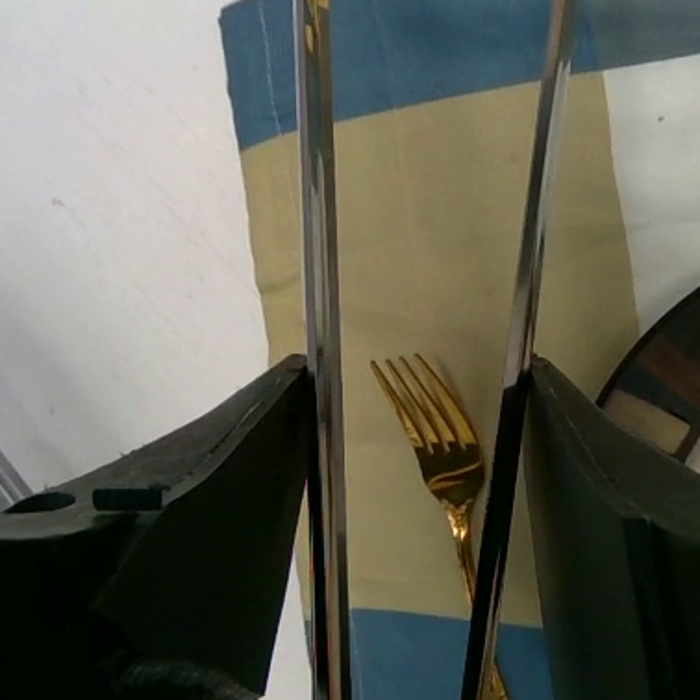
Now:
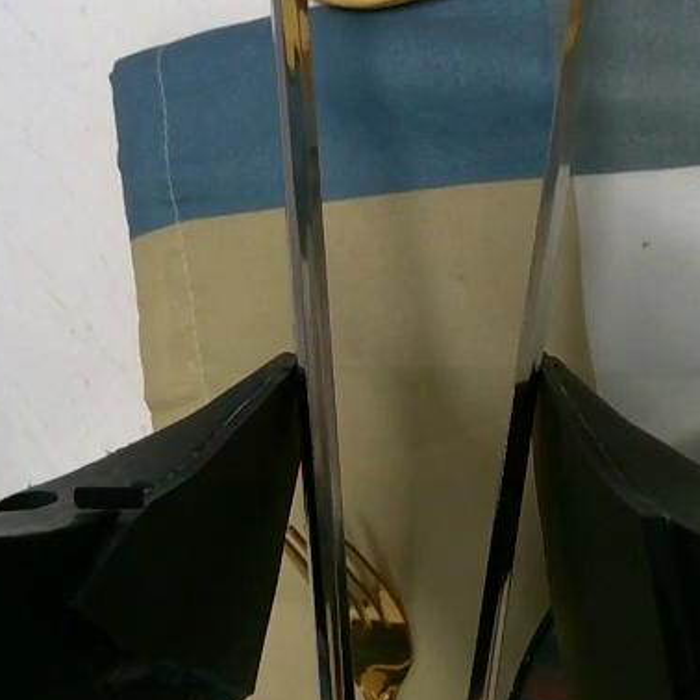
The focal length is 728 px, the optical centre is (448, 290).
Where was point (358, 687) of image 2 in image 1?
[439, 502]
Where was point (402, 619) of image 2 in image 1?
[475, 441]
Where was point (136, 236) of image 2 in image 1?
[244, 149]
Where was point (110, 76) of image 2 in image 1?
[218, 21]
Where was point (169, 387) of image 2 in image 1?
[276, 272]
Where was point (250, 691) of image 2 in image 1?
on the gripper
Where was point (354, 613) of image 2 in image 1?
[436, 441]
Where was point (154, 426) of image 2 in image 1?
[263, 307]
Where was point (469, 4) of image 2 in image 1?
out of view
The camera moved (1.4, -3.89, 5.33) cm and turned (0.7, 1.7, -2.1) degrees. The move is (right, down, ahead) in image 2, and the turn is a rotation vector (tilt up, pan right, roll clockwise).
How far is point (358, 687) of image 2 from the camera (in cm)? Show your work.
Match in image 1: (439, 502)
Lens distortion: small
With the camera's turn undone = (439, 502) rotated by (-0.7, -1.7, 2.1) degrees = (409, 511)
Shift in y = 511 - 687 = -176 px
Pixels from centre = 511 - 290 = 221 px
Depth = (focal length * move down - pixels from centre * move ahead) / shift = (728 * (-3.89) - 221 * 5.33) / (-176) = (-2831.92 - 1177.93) / (-176) = -4009.85 / (-176) = 22.8 cm
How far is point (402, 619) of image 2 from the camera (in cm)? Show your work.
Match in image 1: (475, 441)
Lens distortion: small
With the camera's turn undone = (475, 441) rotated by (-0.7, -1.7, 2.1) degrees = (448, 451)
Shift in y = 451 - 619 = -168 px
Pixels from centre = 451 - 290 = 161 px
Depth = (focal length * move down - pixels from centre * move ahead) / shift = (728 * (-3.89) - 161 * 5.33) / (-168) = (-2831.92 - 858.13) / (-168) = -3690.05 / (-168) = 22.0 cm
